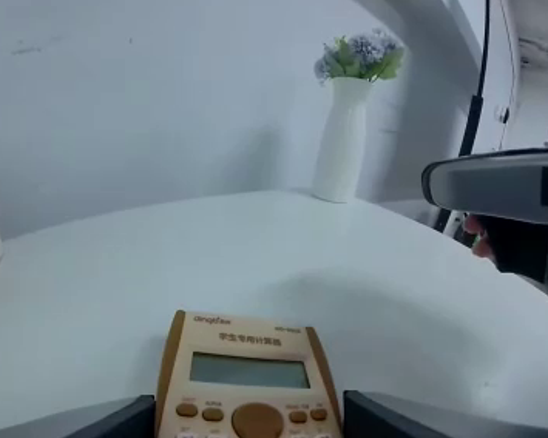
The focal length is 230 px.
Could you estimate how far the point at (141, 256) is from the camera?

22.1 centimetres

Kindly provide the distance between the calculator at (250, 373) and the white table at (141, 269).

16.5 centimetres

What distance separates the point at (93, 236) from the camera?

24.8 centimetres

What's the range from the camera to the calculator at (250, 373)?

9.1 centimetres

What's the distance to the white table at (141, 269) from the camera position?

20.1 centimetres

